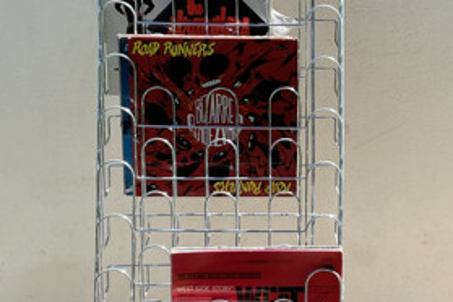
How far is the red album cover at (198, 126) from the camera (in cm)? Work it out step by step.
Endpoints: (122, 116), (299, 116)
Actual size ≈ 32.3 cm
Apparent size = 299 - 122 = 177 px
Focal length ≈ 1140 px
Depth = focal length · actual size / apparent size = 1140 · 32.3 / 177 = 208.0 cm
